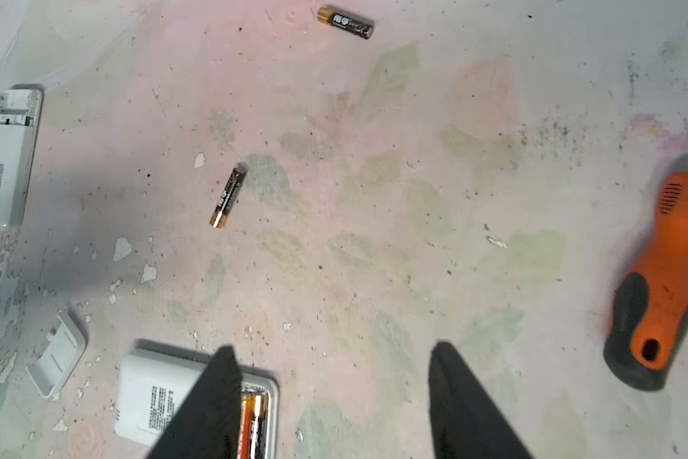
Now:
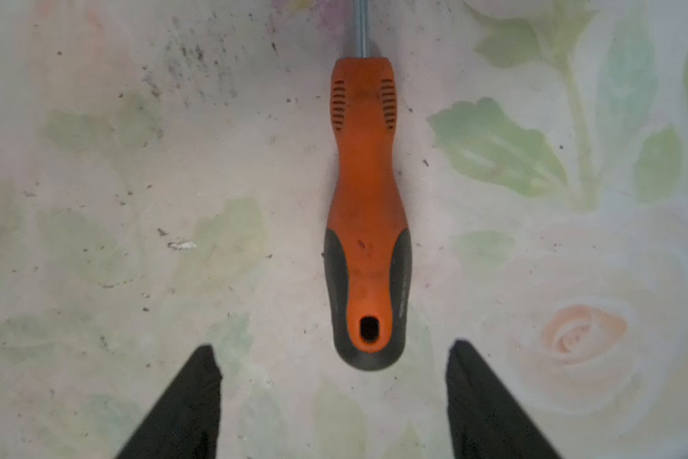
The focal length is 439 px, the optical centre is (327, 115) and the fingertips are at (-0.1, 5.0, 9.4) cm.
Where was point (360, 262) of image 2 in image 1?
[661, 299]
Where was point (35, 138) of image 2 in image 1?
[432, 135]
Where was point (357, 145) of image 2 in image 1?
[679, 228]
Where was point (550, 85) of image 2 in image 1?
out of view
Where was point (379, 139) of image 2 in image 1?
out of view
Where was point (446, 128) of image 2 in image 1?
out of view
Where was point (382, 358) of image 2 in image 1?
[651, 378]
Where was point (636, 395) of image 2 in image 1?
out of view
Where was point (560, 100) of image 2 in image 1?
out of view
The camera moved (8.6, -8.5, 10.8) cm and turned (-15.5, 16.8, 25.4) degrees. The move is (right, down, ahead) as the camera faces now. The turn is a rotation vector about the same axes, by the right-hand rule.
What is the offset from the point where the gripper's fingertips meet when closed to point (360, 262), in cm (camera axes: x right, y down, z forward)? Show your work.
Match in image 1: (661, 299)
Lens distortion: small
Without the rotation = (661, 299) rotated by (15.5, -16.8, -25.4) degrees = (500, 52)
Disparity in y = 52 - 262 = -210 px
Pixels from centre = 52 - 115 = -63 px
Depth = (focal length · move down - pixels from centre · move ahead) / disparity = (439 · (-8.5) - (-63) · 10.8) / (-210) = (-3731.5 - (-680.4)) / (-210) = -3051.1 / (-210) = 14.5 cm
Right of the camera ≈ 1.1 cm
Down from the camera ≈ 4.5 cm
From the fingertips = (right, down, depth) - fingertips = (1.1, 4.5, 14.5) - (-0.1, 5.0, 9.4) = (1.2, -0.5, 5.1) cm
Between the fingers? no
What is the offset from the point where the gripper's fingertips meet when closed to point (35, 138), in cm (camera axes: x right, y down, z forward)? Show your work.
Match in image 1: (432, 135)
Lens distortion: small
Without the rotation = (432, 135) rotated by (15.5, -16.8, -25.4) degrees = (278, -1)
Disparity in x = 278 - 35 = 243 px
Pixels from centre = 278 - 327 = -49 px
Depth = (focal length · move right - pixels from centre · move ahead) / disparity = (439 · 8.6 - (-49) · 10.8) / 243 = (3775.4 - (-529.2)) / 243 = 4304.6 / 243 = 17.7 cm
Right of the camera = (x - centre x) · depth / focal length = (35 - 327) · 17.7 / 439 = -11.8 cm
Down from the camera = (y - centre y) · depth / focal length = (138 - 115) · 17.7 / 439 = 0.9 cm
From the fingertips = (right, down, depth) - fingertips = (-11.8, 0.9, 17.7) - (-0.1, 5.0, 9.4) = (-11.7, -4.1, 8.3) cm
Between the fingers? no
